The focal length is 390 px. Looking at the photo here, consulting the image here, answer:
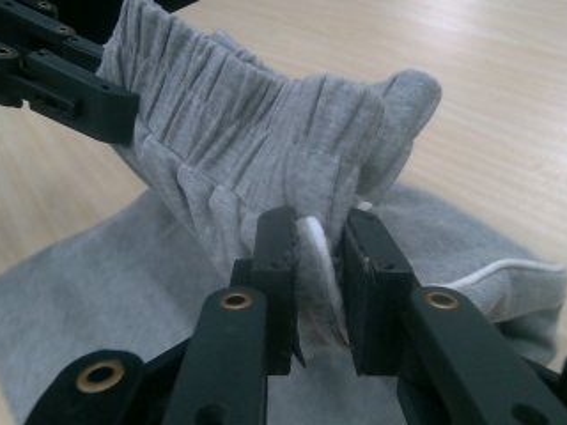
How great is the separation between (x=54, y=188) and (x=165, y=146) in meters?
0.196

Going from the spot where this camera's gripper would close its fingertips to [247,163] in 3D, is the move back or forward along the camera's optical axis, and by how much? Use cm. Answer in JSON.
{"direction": "forward", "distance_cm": 2.4}

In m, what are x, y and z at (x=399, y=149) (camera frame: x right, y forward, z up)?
(0.035, 0.115, 0.019)

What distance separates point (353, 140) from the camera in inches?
4.20

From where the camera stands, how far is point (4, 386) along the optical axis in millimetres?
193

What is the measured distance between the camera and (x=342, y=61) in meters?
0.349

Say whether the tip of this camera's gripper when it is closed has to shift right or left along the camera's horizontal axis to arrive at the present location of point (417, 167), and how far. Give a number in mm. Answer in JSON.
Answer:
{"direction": "right", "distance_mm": 78}

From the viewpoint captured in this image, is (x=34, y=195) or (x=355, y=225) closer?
(x=355, y=225)

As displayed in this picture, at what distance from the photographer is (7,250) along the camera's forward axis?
0.850 feet

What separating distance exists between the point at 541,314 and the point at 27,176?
0.356m

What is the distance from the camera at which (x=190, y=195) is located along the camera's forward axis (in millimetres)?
140

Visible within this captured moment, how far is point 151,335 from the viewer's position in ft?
0.648

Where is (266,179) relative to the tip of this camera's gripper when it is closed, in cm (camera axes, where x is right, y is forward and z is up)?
(-1.3, 1.1, 1.7)

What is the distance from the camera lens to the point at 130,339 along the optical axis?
198 mm

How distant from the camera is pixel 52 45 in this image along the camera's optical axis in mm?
167

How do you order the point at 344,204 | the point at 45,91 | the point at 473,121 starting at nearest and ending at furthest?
the point at 344,204 < the point at 45,91 < the point at 473,121

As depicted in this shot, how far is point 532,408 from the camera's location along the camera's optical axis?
0.147 feet

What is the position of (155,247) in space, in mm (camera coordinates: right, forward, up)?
(-79, 235, -21)

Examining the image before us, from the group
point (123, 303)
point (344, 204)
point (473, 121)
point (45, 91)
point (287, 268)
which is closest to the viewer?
point (287, 268)

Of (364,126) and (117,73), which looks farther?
(117,73)

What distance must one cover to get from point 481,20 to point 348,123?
13.34 inches

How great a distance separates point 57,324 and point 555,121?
0.332m

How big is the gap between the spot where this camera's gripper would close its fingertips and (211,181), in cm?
4.8

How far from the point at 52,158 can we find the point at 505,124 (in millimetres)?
353

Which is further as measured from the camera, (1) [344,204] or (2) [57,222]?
(2) [57,222]

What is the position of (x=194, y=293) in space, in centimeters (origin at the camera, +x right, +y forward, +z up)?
(-4.8, 20.6, -4.3)
